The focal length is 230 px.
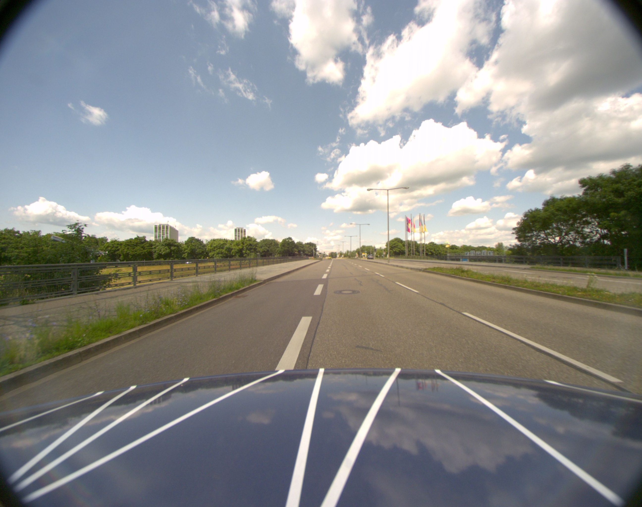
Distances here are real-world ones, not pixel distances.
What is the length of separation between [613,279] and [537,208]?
16.9 m

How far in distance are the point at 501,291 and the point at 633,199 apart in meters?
17.6

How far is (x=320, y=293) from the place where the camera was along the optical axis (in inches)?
368

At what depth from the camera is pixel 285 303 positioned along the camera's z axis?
7.75 metres

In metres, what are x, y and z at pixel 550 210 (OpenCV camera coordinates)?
(22.41, -4.45, 22.13)

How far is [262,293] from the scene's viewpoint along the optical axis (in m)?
10.0

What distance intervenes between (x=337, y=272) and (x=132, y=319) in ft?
50.7

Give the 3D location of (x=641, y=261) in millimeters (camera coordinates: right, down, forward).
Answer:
(25424, 455, 17944)

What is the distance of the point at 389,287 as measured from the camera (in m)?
10.2

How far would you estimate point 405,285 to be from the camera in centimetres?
1076

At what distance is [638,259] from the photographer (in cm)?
1851

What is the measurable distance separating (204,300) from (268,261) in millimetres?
21565

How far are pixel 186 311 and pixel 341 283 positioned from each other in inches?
299

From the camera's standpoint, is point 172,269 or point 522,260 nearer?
point 172,269

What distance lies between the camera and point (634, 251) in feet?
58.9

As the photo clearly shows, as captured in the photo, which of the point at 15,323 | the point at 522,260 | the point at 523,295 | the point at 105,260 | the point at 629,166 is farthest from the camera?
the point at 522,260

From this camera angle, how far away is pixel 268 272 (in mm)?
18775

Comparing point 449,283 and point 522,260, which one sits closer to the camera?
point 449,283

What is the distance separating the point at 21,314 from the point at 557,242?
43.4m

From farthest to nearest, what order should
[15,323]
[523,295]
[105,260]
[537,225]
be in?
[537,225] → [105,260] → [523,295] → [15,323]

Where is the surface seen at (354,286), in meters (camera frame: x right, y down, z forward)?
(1.55, 1.47, 11.02)

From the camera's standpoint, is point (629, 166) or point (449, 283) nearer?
point (449, 283)

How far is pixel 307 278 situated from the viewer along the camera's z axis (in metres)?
15.8
